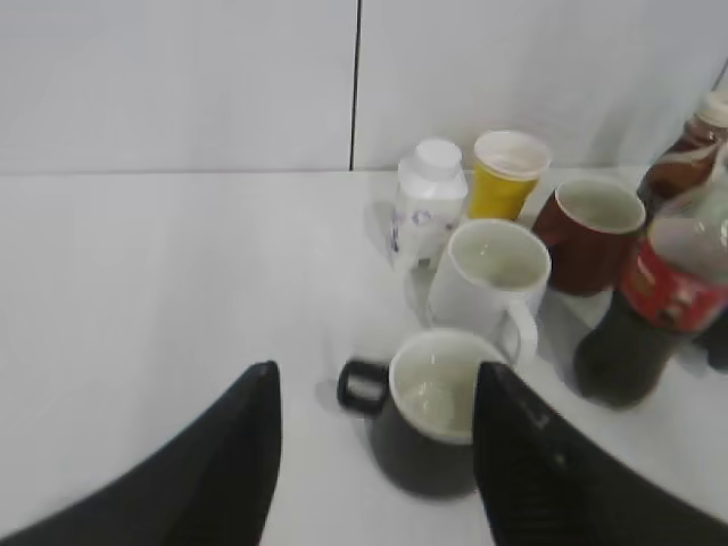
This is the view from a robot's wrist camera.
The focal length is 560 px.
Q1. Is distance camera to the yellow cup smaller than 30 cm?
A1. nope

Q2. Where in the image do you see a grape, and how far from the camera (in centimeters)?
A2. I'd need a view that shows the grape, and this one doesn't.

Q3. What's the range from the camera to point 221,96? Tell me briefly.
A3. I'd say 54.5 cm.

